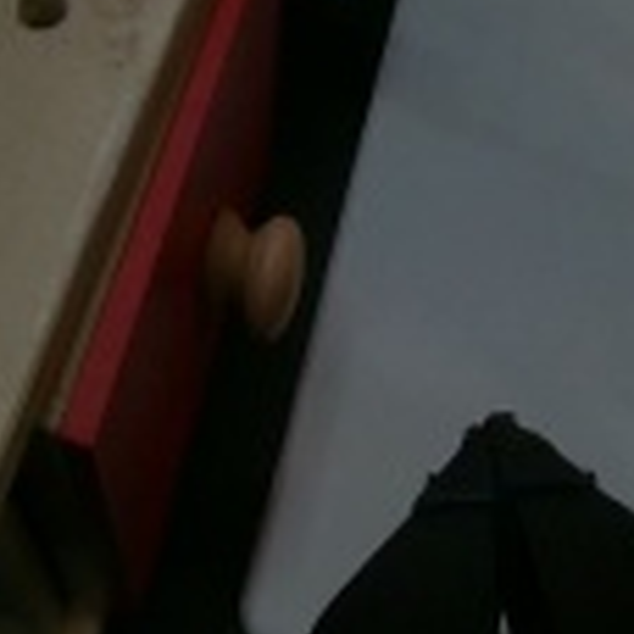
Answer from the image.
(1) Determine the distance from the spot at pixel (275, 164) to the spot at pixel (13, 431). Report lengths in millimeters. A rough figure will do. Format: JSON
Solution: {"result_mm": 160}
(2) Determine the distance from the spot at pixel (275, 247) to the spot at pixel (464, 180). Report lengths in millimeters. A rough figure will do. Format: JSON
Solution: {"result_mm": 105}
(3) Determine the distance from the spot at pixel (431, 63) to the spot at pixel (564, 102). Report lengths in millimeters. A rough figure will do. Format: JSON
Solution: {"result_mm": 48}
